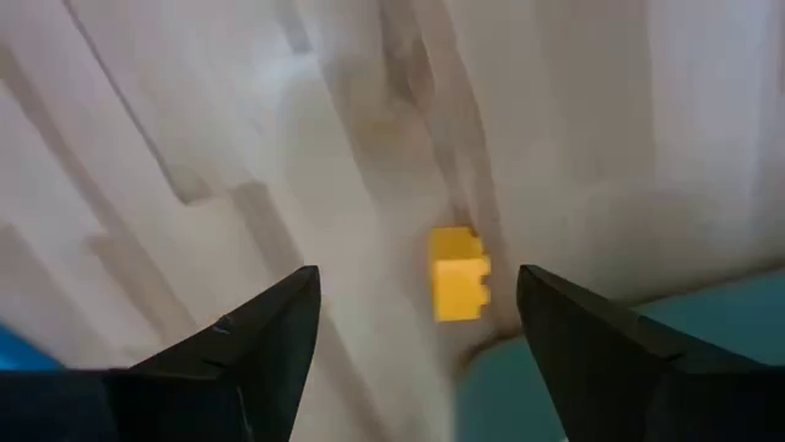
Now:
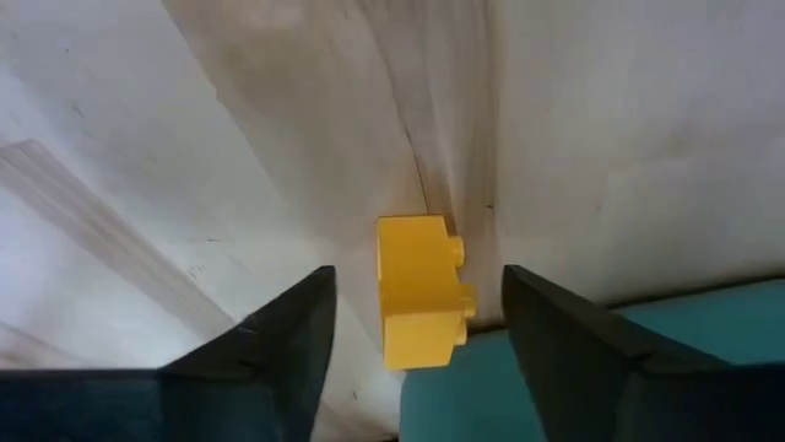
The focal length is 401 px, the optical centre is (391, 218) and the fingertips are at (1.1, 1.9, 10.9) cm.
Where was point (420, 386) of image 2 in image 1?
[465, 387]
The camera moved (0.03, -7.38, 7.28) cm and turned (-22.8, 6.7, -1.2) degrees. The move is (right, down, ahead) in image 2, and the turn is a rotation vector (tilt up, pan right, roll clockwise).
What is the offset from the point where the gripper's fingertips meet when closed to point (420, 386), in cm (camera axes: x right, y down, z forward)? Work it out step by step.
Match in image 1: (465, 387)
Lens distortion: small
With the camera's turn undone = (465, 387) rotated by (22.8, -6.7, 1.2) degrees = (411, 218)
Parallax in y = 218 - 386 = -168 px
Pixels from centre = 218 - 218 = 0 px
Depth = (focal length · move down - pixels from centre · move ahead) / parallax = (401 · (-7.38) - 0 · 7.28) / (-168) = (-2959.38 - 0) / (-168) = -2959.38 / (-168) = 17.6 cm
Right of the camera = (x - centre x) · depth / focal length = (420 - 391) · 17.6 / 401 = 1.3 cm
Down from the camera = (y - centre y) · depth / focal length = (386 - 218) · 17.6 / 401 = 7.4 cm
From the fingertips = (right, down, depth) - fingertips = (1.3, 7.4, 17.6) - (1.1, 1.9, 10.9) = (0.2, 5.5, 6.7) cm
Is that point where the fingertips would close? no
